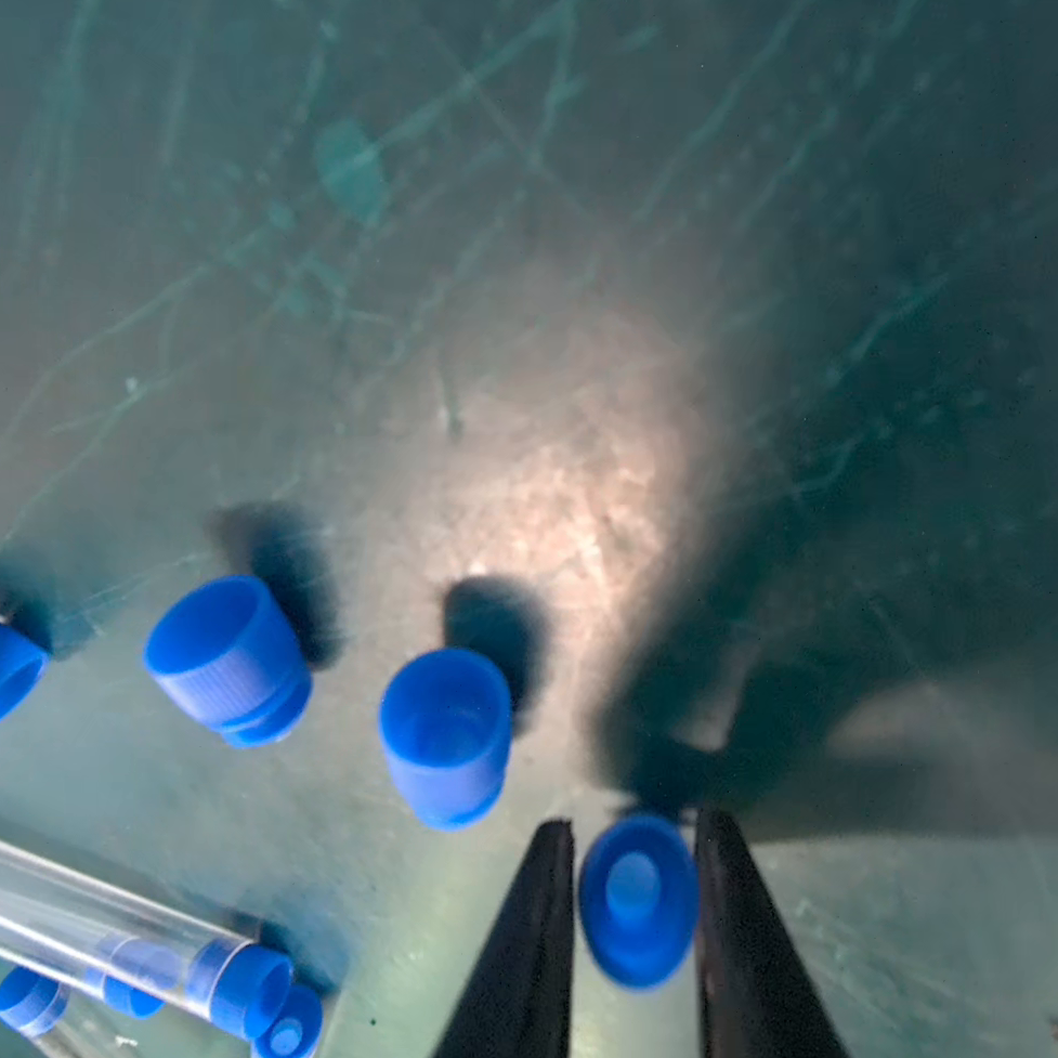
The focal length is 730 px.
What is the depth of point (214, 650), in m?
0.090
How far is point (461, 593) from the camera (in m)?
0.090
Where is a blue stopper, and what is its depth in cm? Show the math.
Pixel: (448, 696)
Edge pixels: (382, 740), (510, 740)
Size in the image = 510 - 382 = 128 px
True size: about 1.5 cm
Depth = focal length * true size / size in the image = 730 * 1.5 / 128 = 8.6 cm
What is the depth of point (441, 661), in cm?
9.0
